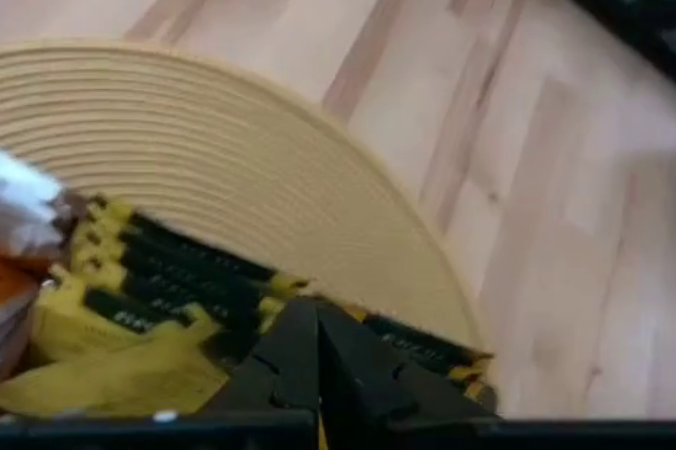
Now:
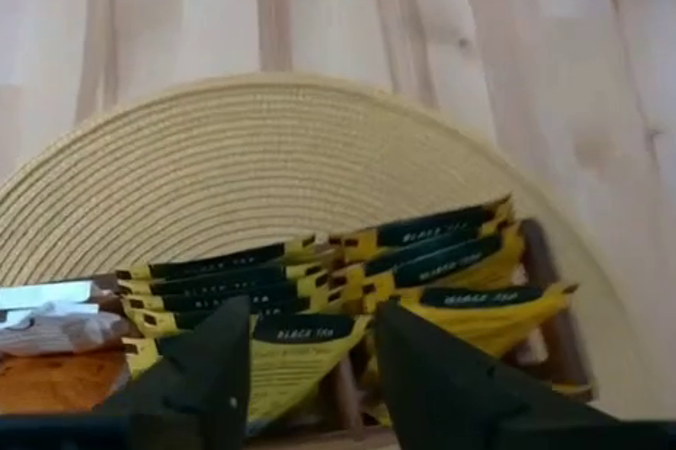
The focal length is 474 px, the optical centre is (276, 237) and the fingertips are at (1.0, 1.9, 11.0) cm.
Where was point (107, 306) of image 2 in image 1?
[60, 221]
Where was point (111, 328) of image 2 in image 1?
[40, 246]
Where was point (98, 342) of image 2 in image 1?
[12, 252]
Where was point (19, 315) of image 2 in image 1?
out of view
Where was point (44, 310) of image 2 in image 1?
out of view
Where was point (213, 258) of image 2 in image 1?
[200, 244]
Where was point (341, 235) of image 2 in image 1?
[329, 298]
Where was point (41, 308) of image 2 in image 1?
out of view
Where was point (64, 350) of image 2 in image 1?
out of view
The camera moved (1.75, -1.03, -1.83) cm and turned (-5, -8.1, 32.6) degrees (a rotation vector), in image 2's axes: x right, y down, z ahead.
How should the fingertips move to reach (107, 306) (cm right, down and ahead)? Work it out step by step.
In image 1: (60, 221)
Lens distortion: small
Without the rotation = (60, 221) rotated by (5, 8.1, -32.6) degrees = (146, 278)
Parallax in x = 146 - 107 = 39 px
Pixels from centre = 146 - 276 = -130 px
Depth = (focal length * move right - pixels from centre * move ahead) / parallax = (474 * 1.75 - (-130) * (-1.83)) / 39 = (829.5 - 237.9) / 39 = 591.6 / 39 = 15.2 cm
Right of the camera = (x - centre x) * depth / focal length = (107 - 276) * 15.2 / 474 = -5.4 cm
Down from the camera = (y - centre y) * depth / focal length = (306 - 237) * 15.2 / 474 = 2.2 cm
From the fingertips = (right, down, depth) - fingertips = (-5.4, 2.2, 15.2) - (1.0, 1.9, 11.0) = (-6.4, 0.3, 4.2) cm
Between the fingers? no
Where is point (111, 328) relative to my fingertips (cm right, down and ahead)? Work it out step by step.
In image 1: (40, 246)
Lens distortion: small
Without the rotation = (40, 246) rotated by (5, 8.1, -32.6) degrees = (145, 308)
Parallax in x = 145 - 111 = 34 px
Pixels from centre = 145 - 276 = -131 px
Depth = (focal length * move right - pixels from centre * move ahead) / parallax = (474 * 1.75 - (-131) * (-1.83)) / 34 = (829.5 - 239.73) / 34 = 589.77 / 34 = 17.3 cm
Right of the camera = (x - centre x) * depth / focal length = (111 - 276) * 17.3 / 474 = -6.0 cm
Down from the camera = (y - centre y) * depth / focal length = (328 - 237) * 17.3 / 474 = 3.3 cm
From the fingertips = (right, down, depth) - fingertips = (-6.0, 3.3, 17.3) - (1.0, 1.9, 11.0) = (-7.0, 1.4, 6.3) cm
Between the fingers? no
